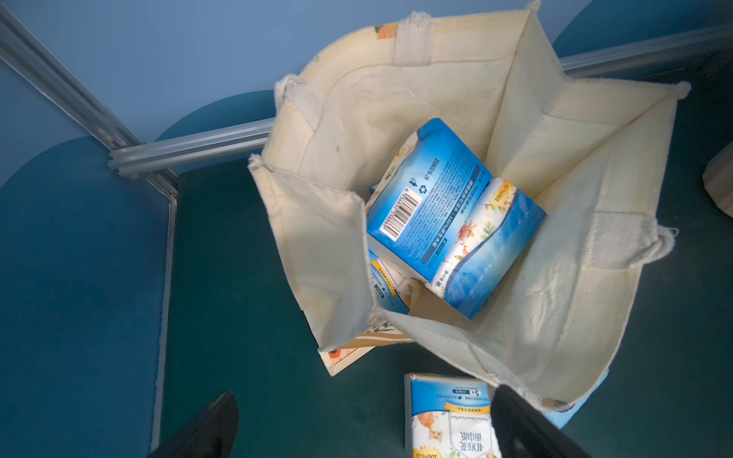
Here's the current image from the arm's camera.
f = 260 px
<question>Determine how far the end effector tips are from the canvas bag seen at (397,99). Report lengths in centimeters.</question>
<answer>24.9 cm</answer>
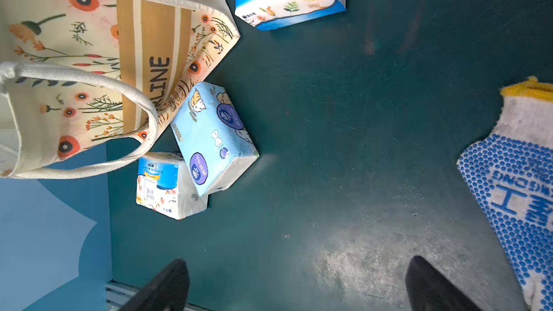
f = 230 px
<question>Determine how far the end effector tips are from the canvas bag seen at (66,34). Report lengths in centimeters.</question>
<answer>34.9 cm</answer>
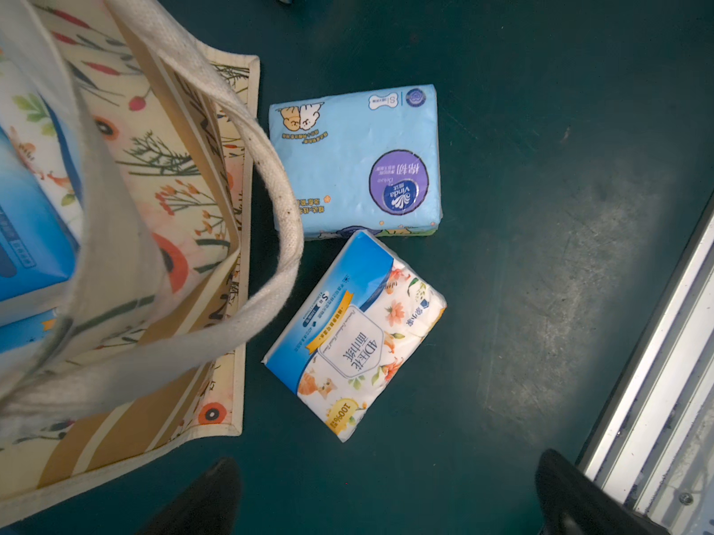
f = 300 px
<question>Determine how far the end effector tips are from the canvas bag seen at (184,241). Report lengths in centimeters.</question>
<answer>12.9 cm</answer>
